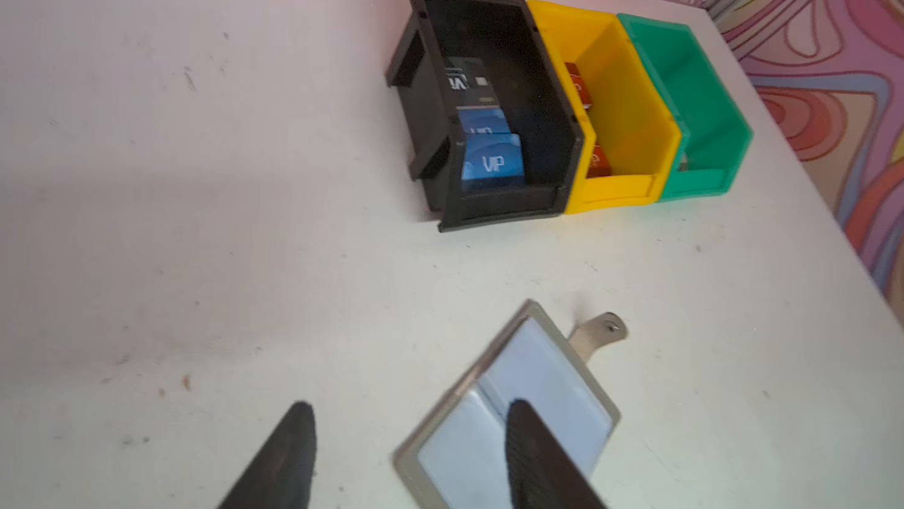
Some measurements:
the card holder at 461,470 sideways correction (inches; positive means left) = -1.4
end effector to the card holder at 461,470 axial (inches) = 3.9
